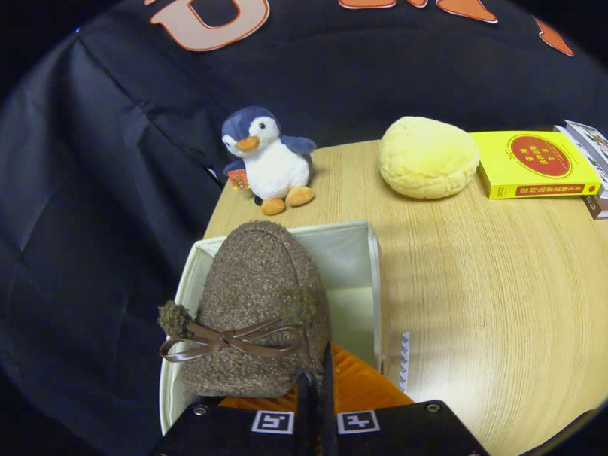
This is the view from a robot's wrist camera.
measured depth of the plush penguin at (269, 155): 41.5 cm
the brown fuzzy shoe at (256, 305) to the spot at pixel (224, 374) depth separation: 3.3 cm
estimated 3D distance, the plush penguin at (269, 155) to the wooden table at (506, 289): 44.6 cm
